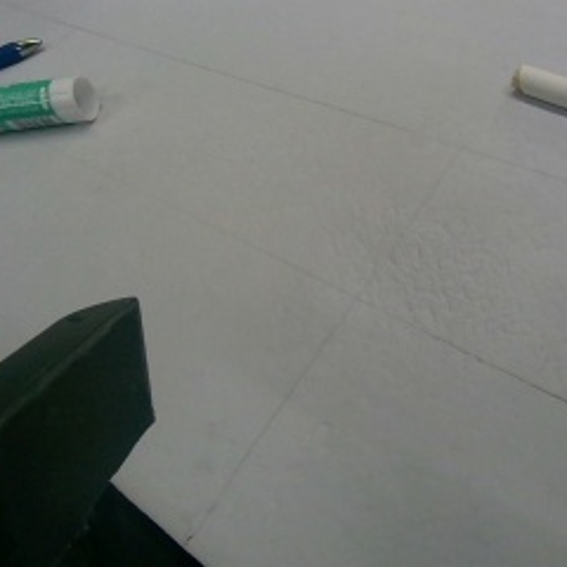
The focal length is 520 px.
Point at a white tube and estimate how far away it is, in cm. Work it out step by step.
Location: (57, 100)
Edge pixels: (10, 87), (16, 129)
Span in pixels = sqrt((16 - 10)^2 + (129 - 87)^2) = 42 px
True span: about 2.3 cm
Depth = focal length * true span / span in pixels = 520 * 2.3 / 42 = 28.5 cm
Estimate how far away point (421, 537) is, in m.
0.164
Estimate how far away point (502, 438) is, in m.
0.175
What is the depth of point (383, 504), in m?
0.171
